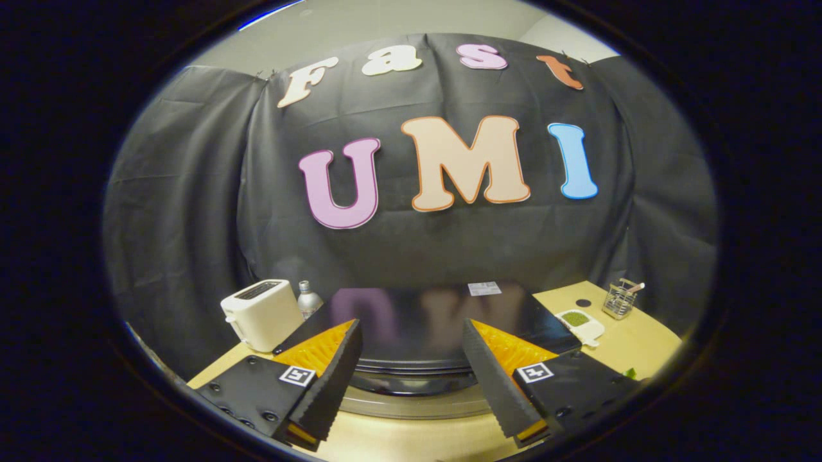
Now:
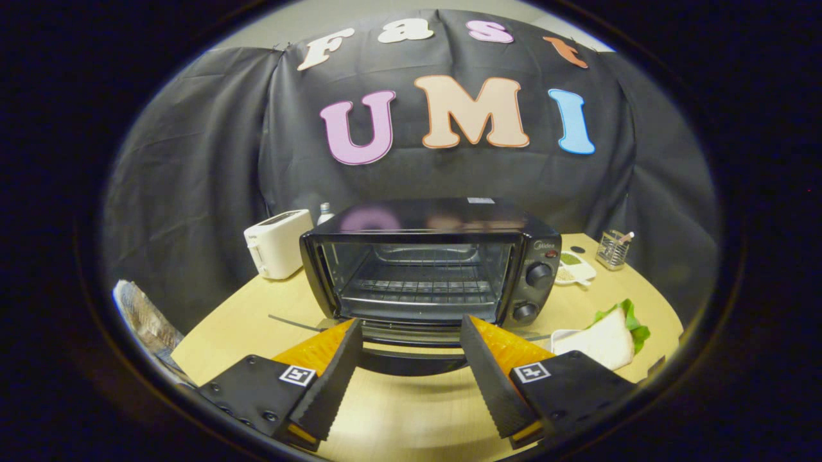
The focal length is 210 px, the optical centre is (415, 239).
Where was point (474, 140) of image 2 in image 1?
[470, 198]
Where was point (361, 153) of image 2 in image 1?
[345, 216]
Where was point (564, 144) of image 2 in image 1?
[567, 190]
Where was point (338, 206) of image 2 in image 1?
[321, 275]
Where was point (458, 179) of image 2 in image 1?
[453, 247]
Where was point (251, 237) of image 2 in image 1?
[228, 311]
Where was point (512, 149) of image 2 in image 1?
[512, 204]
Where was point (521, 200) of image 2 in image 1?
[523, 260]
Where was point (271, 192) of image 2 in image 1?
[251, 251]
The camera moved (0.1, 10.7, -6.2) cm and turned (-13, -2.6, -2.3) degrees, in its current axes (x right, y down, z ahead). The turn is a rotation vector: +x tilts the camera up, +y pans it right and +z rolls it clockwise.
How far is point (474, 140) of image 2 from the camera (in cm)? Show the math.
Match in image 1: (470, 198)
Lens distortion: too large to triangulate
Depth by eye ≈ 57.4 cm
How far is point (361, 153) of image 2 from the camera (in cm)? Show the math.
Match in image 1: (345, 216)
Lens distortion: too large to triangulate
Depth by eye ≈ 64.3 cm
